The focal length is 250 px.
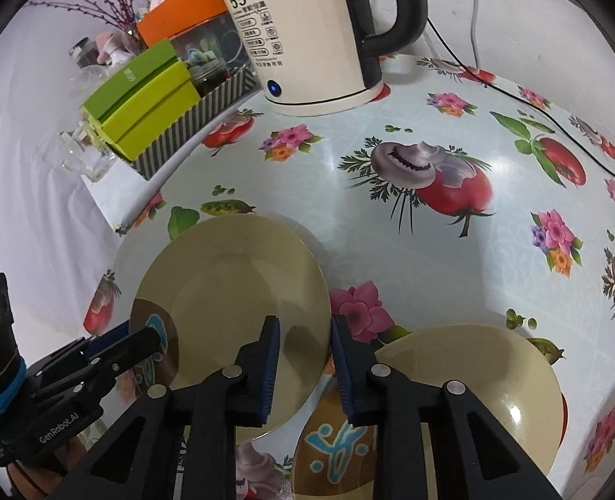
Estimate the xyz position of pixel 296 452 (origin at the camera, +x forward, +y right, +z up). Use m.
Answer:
(0.090, -0.004, -0.095)

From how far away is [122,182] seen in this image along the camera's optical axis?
0.311m

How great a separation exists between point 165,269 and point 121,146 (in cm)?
23.0

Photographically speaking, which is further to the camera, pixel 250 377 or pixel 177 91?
pixel 177 91

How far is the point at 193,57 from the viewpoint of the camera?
12.54 inches

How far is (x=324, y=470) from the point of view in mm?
85

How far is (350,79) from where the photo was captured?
0.660 ft

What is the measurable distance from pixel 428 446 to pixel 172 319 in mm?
180

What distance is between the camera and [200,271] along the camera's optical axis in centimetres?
16.4

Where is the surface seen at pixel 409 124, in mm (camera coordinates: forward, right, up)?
(198, 94, 117)

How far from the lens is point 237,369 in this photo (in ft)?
0.248

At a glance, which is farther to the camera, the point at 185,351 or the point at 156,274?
the point at 156,274

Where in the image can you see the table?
[424,267]

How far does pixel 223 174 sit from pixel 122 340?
0.559 feet

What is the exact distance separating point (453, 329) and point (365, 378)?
2.19 inches

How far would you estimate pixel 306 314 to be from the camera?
128mm

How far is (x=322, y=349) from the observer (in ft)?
0.382

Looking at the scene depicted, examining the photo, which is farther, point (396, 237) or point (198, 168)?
point (198, 168)
